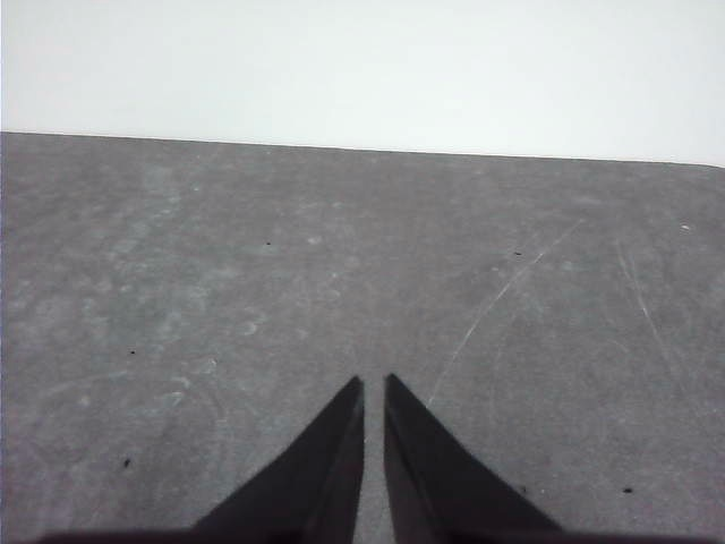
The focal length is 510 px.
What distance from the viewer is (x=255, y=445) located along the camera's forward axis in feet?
0.88

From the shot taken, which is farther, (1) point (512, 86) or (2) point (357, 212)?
(1) point (512, 86)

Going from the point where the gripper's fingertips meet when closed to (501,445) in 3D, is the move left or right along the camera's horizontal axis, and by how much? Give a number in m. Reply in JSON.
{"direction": "right", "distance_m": 0.069}

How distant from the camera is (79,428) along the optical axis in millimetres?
271

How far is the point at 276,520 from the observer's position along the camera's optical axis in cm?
6.8

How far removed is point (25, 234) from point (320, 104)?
0.37 metres

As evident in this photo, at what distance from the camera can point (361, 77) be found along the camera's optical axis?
65.3 centimetres

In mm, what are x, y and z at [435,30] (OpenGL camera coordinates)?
(77, 291, -620)

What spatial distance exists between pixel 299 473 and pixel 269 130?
0.67 m

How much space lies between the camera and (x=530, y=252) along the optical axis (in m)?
0.47

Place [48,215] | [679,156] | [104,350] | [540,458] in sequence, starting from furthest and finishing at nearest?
[679,156] > [48,215] > [104,350] > [540,458]

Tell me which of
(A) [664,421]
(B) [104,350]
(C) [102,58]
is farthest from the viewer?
(C) [102,58]

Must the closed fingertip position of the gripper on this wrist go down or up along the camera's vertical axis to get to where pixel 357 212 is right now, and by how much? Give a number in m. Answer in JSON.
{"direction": "up", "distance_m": 0.090}

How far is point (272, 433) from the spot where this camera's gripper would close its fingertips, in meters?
0.17

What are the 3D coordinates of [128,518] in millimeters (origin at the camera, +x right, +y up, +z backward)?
(-109, -111, -230)

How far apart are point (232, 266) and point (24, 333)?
0.15 metres

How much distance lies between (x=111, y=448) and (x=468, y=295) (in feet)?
0.87

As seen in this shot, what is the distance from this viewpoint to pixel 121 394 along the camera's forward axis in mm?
294

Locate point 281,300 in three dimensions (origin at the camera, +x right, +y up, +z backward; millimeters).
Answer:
(-68, -23, -384)

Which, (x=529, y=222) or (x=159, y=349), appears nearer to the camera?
(x=159, y=349)

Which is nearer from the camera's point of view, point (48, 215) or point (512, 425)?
point (512, 425)

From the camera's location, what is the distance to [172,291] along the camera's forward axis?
1.266 ft

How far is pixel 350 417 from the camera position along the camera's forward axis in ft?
0.32

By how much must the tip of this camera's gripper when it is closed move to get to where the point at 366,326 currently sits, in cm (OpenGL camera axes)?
(-0.5, -1.1, -24.0)

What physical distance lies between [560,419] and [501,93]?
48.2 centimetres

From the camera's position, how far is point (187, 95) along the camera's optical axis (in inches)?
26.43

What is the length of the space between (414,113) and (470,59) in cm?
9.5
